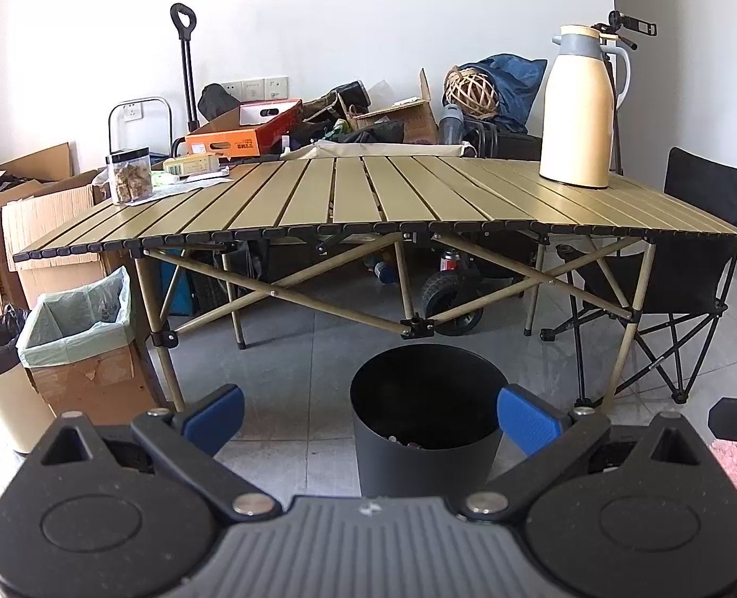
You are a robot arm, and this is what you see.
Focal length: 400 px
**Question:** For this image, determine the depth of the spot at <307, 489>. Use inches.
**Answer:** around 26.7 inches

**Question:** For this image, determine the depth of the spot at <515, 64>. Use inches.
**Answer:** around 45.7 inches

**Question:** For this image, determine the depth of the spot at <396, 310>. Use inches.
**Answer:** around 49.6 inches

